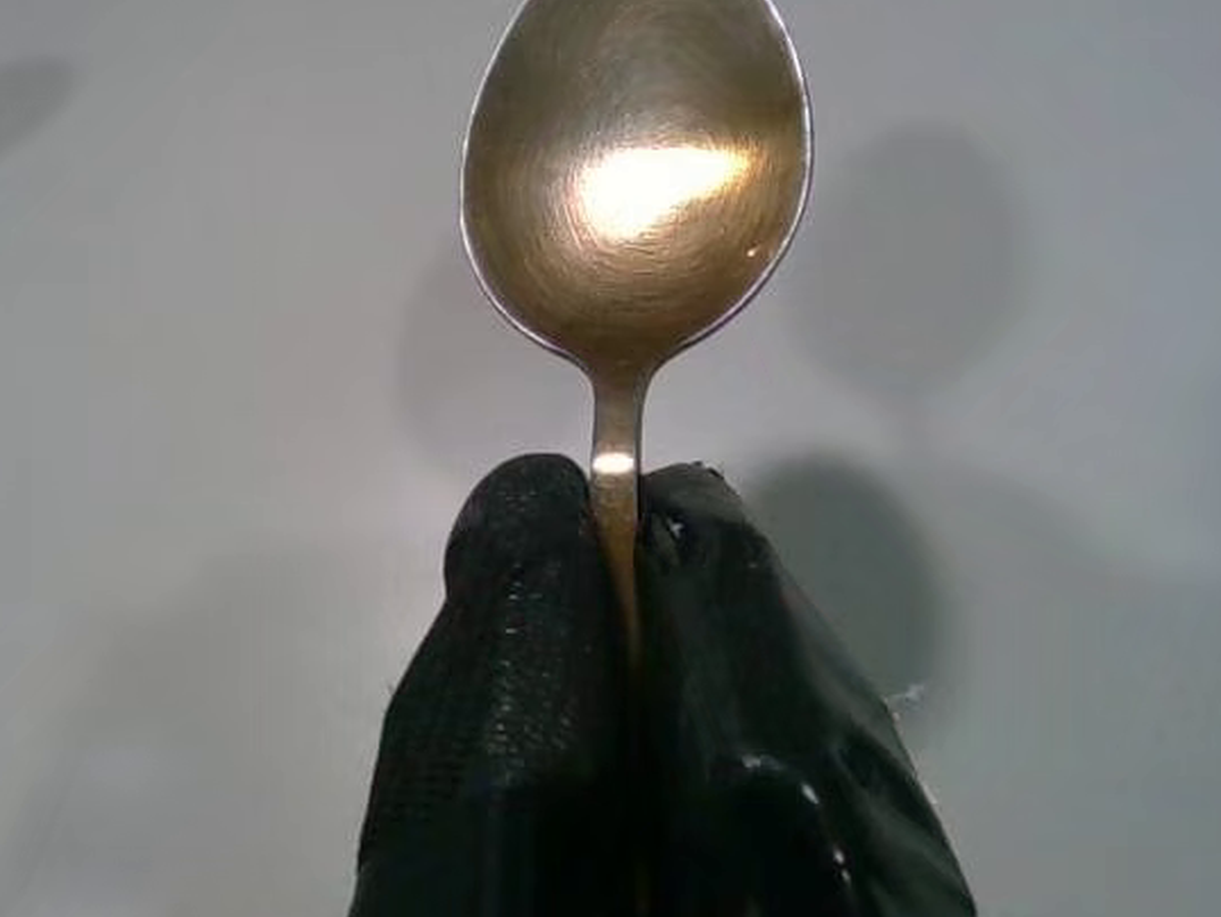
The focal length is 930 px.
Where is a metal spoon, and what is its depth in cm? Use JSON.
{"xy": [638, 150], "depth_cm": 11.4}
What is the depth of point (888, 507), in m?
0.15
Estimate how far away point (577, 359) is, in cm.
11.3
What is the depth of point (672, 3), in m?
0.11
